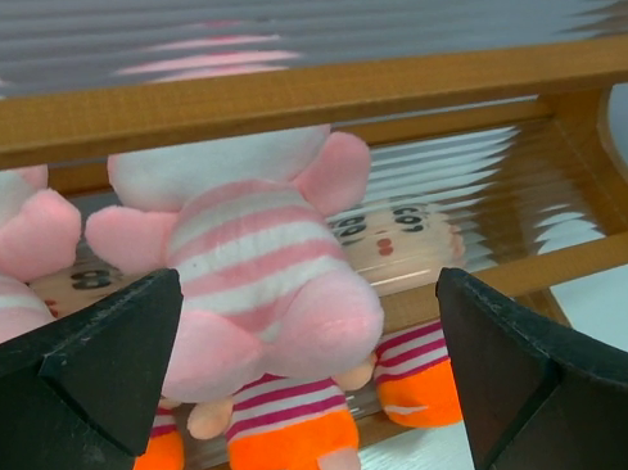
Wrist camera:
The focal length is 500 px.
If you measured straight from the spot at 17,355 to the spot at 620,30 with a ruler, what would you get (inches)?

10.4in

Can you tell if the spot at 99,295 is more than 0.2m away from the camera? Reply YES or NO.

YES

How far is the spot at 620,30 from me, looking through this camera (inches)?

8.8in

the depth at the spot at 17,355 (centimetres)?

8.5cm

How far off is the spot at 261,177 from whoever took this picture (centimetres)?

21.8cm

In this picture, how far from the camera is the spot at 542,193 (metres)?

0.386m

